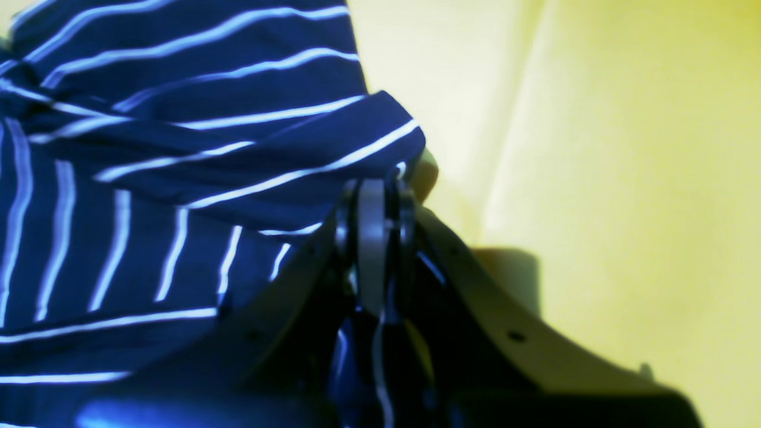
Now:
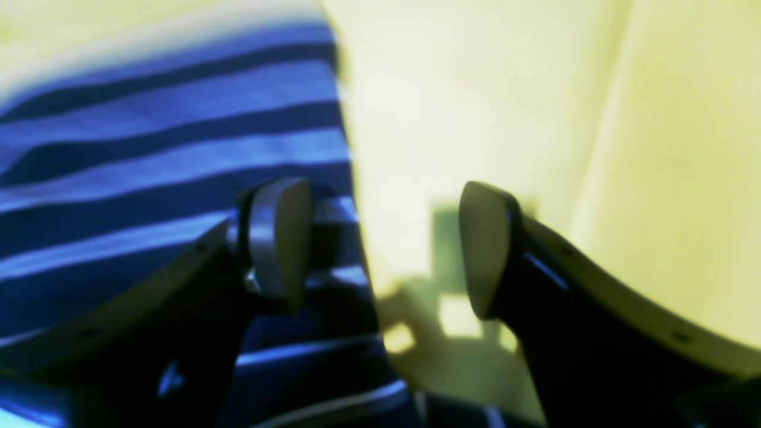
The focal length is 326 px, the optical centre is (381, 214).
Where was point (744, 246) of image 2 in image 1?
[596, 332]
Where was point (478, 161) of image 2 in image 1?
hidden
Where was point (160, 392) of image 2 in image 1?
on the gripper
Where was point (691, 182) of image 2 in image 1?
[546, 277]
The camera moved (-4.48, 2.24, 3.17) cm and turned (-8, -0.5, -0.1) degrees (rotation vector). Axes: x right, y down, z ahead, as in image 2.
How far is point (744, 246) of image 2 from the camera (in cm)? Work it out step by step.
In image 1: (596, 332)
Lens distortion: too large to triangulate
Depth: about 13.3 cm
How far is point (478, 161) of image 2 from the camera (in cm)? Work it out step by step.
In image 1: hidden, so can't triangulate
Depth: about 13.5 cm
